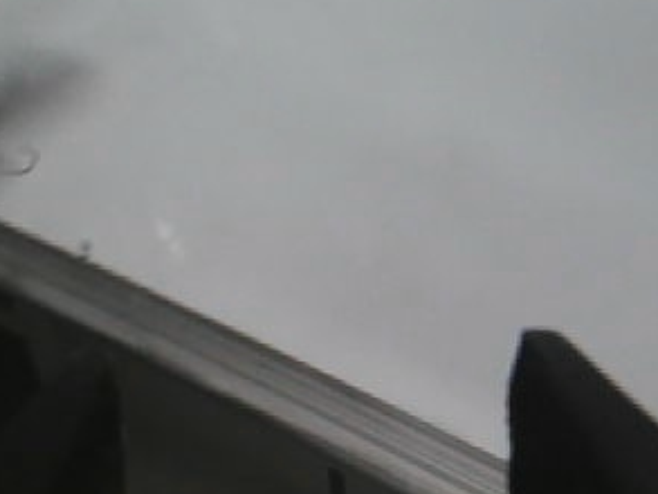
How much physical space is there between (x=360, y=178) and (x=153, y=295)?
0.240 ft

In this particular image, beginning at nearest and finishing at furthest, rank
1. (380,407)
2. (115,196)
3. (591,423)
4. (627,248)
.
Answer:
(591,423)
(627,248)
(380,407)
(115,196)

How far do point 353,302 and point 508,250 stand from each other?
46mm

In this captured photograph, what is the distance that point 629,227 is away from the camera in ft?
0.921

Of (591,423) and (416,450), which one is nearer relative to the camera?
(591,423)

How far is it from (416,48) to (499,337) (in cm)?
8.2

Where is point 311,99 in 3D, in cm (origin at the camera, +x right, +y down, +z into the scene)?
(-0.5, -4.2, 31.5)

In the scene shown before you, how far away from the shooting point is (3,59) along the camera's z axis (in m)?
0.357

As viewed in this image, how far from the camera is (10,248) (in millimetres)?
351

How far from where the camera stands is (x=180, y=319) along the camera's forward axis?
1.072 feet

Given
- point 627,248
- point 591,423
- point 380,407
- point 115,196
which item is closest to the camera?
point 591,423

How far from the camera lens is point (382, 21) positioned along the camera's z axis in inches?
12.09

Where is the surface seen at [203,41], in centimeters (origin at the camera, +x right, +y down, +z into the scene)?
(-3.8, -6.2, 32.9)

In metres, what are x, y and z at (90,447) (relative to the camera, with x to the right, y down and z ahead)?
(-0.021, 0.017, 0.099)

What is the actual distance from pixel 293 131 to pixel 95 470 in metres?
0.223

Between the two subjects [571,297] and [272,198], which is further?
[272,198]

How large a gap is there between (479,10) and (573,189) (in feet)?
0.182

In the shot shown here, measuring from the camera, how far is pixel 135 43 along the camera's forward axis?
33.8 cm

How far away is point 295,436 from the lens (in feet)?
1.011

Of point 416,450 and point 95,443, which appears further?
point 416,450

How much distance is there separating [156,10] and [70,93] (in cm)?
3.9

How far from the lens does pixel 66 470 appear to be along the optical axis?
91 mm

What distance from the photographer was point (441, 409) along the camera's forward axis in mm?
298
